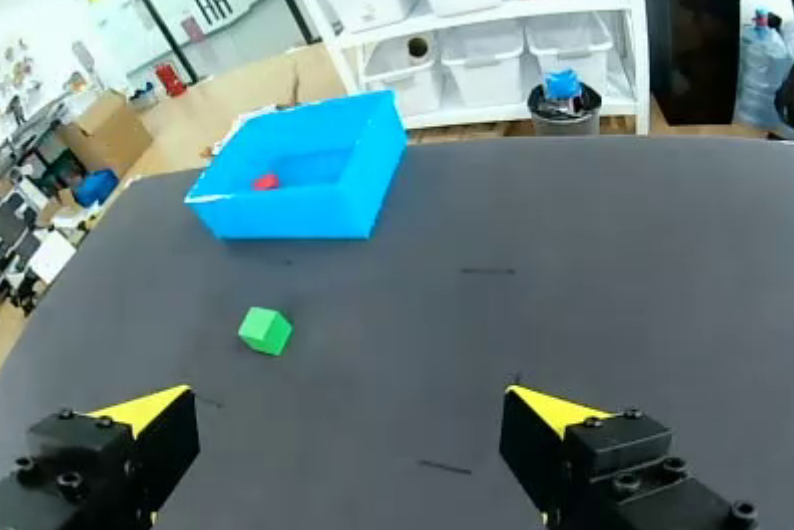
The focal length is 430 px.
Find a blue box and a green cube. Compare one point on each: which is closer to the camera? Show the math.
Blue box: at (335, 149), depth ≈ 54.4 cm
Green cube: at (263, 328), depth ≈ 34.8 cm
Comparison: 34.8 < 54.4
Closer: green cube
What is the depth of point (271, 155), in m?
0.59
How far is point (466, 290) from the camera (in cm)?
33.3
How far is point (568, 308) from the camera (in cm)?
28.5
